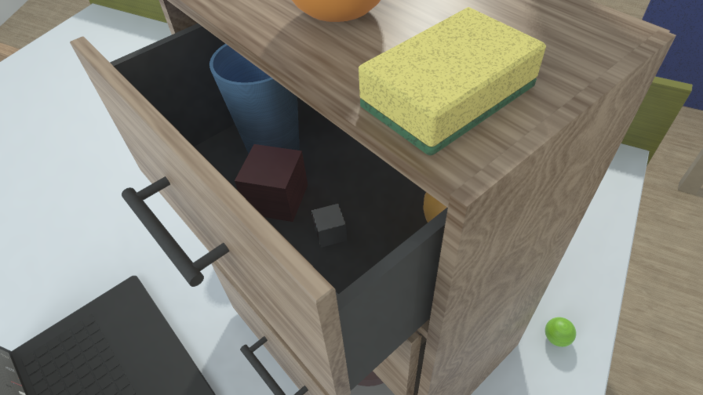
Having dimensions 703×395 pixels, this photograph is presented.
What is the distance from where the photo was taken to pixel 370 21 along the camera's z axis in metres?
0.371

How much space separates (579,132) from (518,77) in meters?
0.061

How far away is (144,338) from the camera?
2.493ft

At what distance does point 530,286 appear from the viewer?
51.9cm

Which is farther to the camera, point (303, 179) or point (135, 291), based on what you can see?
point (135, 291)

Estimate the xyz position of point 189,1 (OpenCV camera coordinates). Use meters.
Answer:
(-0.134, -0.162, 0.405)

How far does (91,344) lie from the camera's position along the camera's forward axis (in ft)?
2.482

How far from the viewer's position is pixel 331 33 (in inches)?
14.30

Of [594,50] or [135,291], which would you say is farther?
[135,291]

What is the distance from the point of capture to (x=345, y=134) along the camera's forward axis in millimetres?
536

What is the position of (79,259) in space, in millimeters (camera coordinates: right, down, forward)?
(-487, 112, 877)

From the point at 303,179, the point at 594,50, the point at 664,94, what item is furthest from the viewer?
the point at 664,94

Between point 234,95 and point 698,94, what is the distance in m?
2.297

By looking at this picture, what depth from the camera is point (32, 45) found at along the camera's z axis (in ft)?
4.433

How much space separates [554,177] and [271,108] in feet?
0.806

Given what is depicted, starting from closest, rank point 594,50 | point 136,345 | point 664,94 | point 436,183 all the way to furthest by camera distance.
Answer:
1. point 436,183
2. point 594,50
3. point 136,345
4. point 664,94

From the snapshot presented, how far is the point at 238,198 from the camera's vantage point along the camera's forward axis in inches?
11.05

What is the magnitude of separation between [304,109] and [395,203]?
0.571ft

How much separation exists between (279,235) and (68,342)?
0.672 metres

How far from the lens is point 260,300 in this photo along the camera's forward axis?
36.6 cm

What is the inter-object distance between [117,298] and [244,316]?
0.243 m

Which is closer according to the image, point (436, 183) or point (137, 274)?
point (436, 183)

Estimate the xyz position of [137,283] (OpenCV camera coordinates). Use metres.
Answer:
(-0.361, 0.145, 0.825)
